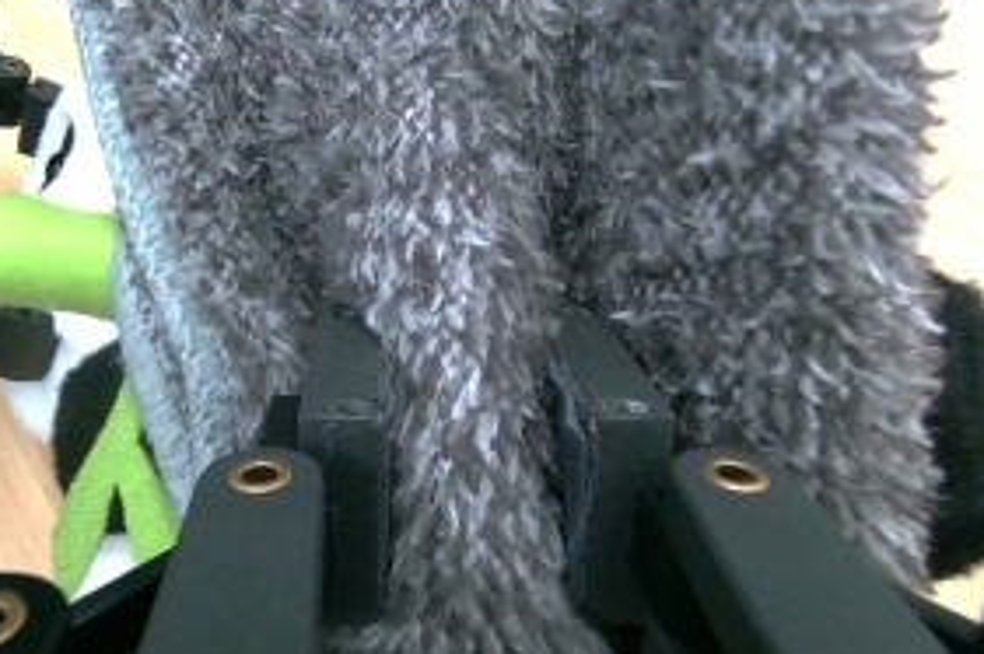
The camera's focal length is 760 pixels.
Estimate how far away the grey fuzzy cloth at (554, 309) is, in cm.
8.5
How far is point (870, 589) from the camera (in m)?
0.056
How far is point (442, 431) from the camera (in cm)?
8.0
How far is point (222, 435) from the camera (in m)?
0.089
